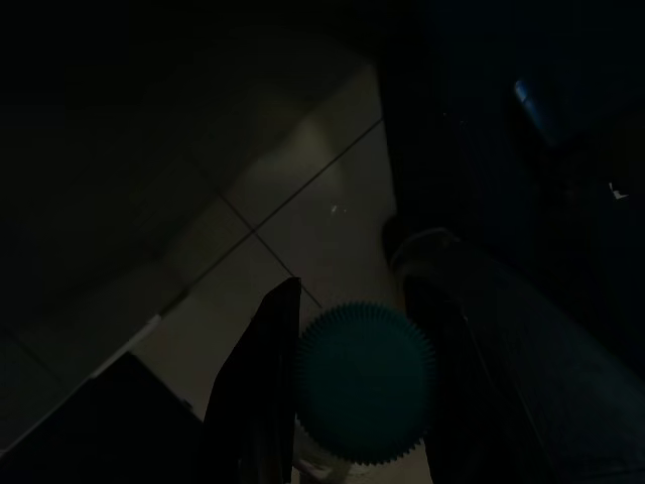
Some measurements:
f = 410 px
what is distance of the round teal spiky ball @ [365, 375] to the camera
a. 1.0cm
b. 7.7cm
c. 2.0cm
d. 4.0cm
b
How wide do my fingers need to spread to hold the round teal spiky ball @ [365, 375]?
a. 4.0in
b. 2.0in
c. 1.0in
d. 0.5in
c
